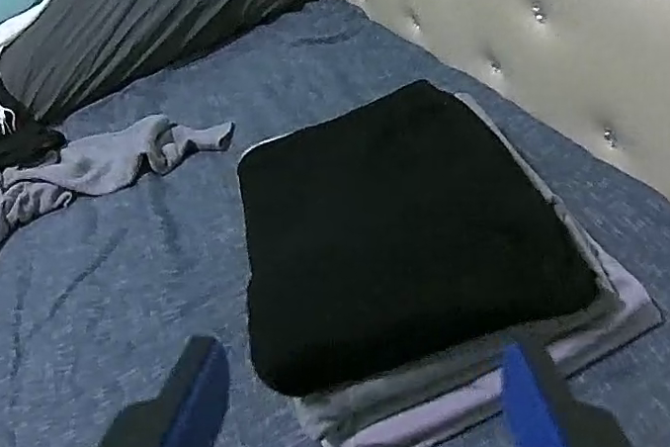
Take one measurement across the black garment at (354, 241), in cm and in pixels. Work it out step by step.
Physical span ≈ 20.9 cm
Edge pixels: (251, 275), (531, 185)
Span in the image = √((531 − 251)² + (275 − 185)²) = 294 px
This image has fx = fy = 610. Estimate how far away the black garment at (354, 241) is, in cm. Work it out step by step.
Distance from the camera = focal length × physical span / span in the image = 610 × 20.9 / 294 = 43.4 cm
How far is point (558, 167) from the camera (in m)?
0.57
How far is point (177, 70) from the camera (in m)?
1.07
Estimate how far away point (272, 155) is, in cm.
57.2
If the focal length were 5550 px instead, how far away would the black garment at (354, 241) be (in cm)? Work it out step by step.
Distance from the camera = focal length × physical span / span in the image = 5550 × 20.9 / 294 = 394.5 cm
